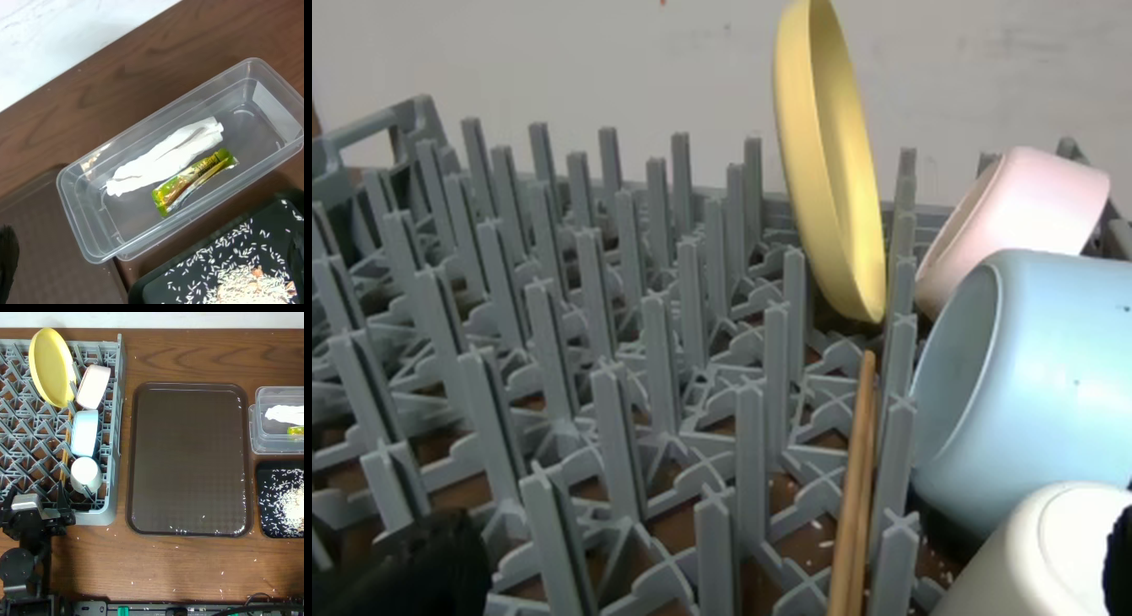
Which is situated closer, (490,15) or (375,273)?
(375,273)

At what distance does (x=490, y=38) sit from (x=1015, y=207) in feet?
1.60

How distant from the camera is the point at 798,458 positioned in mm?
321

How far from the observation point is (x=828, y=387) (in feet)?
1.20

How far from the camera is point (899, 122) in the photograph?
56.3 cm

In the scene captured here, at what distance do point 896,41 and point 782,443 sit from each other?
368 millimetres

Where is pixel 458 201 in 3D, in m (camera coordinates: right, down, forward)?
(-0.157, -0.064, 0.424)

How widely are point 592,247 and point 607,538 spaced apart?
0.472ft

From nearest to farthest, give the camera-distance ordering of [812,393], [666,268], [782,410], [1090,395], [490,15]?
[1090,395] < [782,410] < [812,393] < [666,268] < [490,15]

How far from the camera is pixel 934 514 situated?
0.891 feet

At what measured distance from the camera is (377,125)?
0.51m

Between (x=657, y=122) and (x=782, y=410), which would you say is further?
(x=657, y=122)

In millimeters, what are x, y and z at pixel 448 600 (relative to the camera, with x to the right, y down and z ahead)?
(-35, 37, 90)

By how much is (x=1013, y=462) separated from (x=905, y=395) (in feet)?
0.27

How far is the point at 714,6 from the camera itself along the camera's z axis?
55.1 centimetres

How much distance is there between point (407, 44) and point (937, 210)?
1.587ft

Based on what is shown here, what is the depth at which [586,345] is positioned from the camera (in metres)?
0.41

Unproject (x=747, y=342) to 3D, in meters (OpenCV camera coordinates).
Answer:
(0.015, 0.020, 0.390)

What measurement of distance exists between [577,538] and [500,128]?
0.51 meters

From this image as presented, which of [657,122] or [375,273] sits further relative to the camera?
[657,122]

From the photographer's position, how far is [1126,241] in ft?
1.02

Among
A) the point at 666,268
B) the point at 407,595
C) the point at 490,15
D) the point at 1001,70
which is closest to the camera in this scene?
the point at 407,595

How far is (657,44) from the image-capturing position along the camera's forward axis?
22.67 inches
